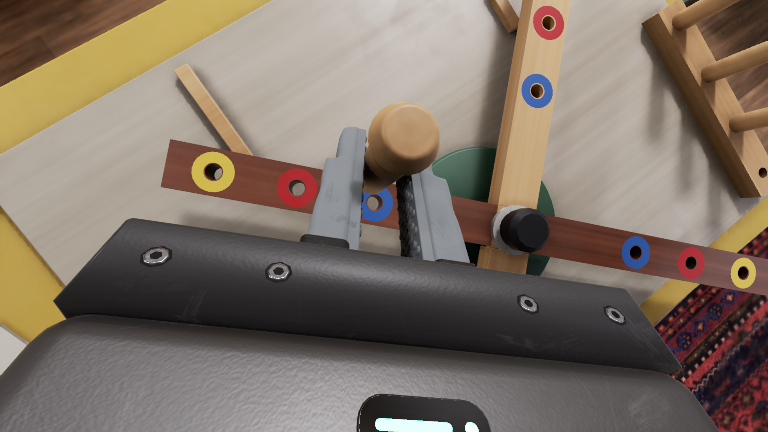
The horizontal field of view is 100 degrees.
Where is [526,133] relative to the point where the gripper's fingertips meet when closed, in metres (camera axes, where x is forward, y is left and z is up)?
(0.101, -0.112, 0.035)

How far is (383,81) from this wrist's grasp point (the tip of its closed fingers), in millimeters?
172

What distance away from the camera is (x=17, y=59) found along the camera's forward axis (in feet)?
3.24

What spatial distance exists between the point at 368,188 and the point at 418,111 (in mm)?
72

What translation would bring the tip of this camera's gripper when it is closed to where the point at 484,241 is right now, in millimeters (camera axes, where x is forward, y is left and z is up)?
(95, -77, -49)

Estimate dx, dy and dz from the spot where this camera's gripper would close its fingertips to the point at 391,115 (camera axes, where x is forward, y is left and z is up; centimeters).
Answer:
(-6.2, -0.3, -0.2)

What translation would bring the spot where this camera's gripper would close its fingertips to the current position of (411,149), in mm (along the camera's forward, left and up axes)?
(-62, -9, -11)

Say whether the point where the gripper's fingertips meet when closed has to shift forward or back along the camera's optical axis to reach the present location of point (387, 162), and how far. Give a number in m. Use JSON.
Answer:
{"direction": "back", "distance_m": 0.058}

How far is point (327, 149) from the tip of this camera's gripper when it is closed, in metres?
0.15

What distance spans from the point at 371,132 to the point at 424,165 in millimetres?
18

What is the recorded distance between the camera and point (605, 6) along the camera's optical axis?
0.33 meters

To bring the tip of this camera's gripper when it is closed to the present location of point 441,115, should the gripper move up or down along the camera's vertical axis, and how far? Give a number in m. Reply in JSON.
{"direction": "up", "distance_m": 0.065}

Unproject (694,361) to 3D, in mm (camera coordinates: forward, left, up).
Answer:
(1361, -1308, -613)

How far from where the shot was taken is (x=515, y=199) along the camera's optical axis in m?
0.25

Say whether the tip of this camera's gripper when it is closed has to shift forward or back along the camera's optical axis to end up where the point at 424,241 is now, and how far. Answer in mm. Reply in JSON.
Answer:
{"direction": "back", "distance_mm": 55}

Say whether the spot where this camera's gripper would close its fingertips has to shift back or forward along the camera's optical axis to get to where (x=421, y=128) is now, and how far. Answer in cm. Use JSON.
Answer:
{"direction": "back", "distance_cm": 6.1}

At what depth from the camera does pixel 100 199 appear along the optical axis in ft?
0.85

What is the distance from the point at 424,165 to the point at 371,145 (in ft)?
0.05

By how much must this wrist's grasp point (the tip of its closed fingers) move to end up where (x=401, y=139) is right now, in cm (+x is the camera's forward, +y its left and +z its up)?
(-6.2, -0.6, -0.9)

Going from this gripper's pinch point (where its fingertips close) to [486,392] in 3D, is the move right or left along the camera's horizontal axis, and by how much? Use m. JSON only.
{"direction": "right", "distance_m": 0.017}
